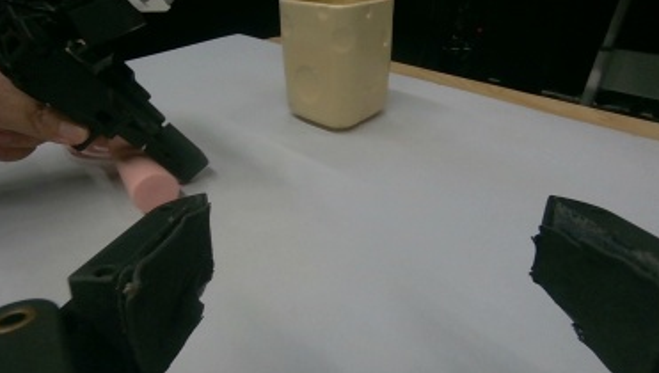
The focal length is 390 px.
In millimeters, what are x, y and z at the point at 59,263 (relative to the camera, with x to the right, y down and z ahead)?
(-161, 46, 230)

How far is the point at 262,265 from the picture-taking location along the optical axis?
0.738 feet

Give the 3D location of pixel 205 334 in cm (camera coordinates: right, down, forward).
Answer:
(-6.1, 7.3, 18.7)

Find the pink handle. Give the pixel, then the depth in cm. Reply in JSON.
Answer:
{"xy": [148, 183], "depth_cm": 25.5}

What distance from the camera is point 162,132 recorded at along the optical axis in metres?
0.271

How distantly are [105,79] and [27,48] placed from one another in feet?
0.149

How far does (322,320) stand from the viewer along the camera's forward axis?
192mm

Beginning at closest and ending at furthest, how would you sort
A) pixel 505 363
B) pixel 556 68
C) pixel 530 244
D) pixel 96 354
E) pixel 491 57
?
pixel 96 354, pixel 505 363, pixel 530 244, pixel 556 68, pixel 491 57

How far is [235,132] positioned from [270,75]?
165 mm

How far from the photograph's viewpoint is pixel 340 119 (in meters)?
0.351

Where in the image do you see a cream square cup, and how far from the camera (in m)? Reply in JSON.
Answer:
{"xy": [336, 55], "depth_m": 0.319}

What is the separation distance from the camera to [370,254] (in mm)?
230

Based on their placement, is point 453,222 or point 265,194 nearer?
point 453,222

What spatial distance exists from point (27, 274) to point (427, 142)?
11.92 inches

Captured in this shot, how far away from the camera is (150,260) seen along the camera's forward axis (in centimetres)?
6.6

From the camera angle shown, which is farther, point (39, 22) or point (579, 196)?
point (579, 196)

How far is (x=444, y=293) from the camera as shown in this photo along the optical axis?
204mm

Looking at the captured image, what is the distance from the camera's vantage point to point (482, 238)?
0.238 metres

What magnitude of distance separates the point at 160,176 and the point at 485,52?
1938 mm
